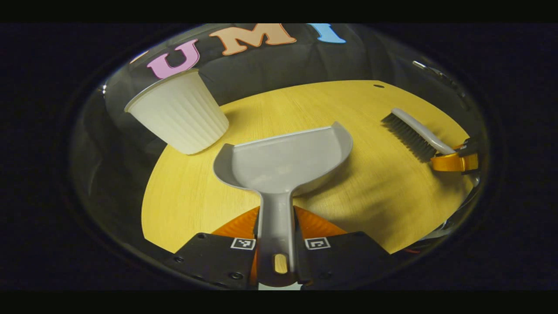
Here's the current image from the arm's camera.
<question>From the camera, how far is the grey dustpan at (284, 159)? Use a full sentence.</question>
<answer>Relative to the camera, the grey dustpan at (284, 159) sits at a depth of 22.1 cm.</answer>
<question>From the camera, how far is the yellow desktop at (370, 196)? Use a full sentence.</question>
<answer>Relative to the camera, the yellow desktop at (370, 196) sits at a depth of 15.0 cm.</answer>
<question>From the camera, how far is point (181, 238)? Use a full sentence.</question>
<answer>Relative to the camera, point (181, 238) sits at a depth of 15.7 cm.</answer>
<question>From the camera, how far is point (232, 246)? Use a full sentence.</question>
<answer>Relative to the camera, point (232, 246) sits at a depth of 6.3 cm.</answer>
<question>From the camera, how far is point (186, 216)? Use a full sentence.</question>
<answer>Relative to the camera, point (186, 216) sits at a depth of 19.2 cm.</answer>
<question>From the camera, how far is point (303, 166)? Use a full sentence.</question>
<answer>Relative to the camera, point (303, 166) sits at a depth of 20.2 cm.</answer>
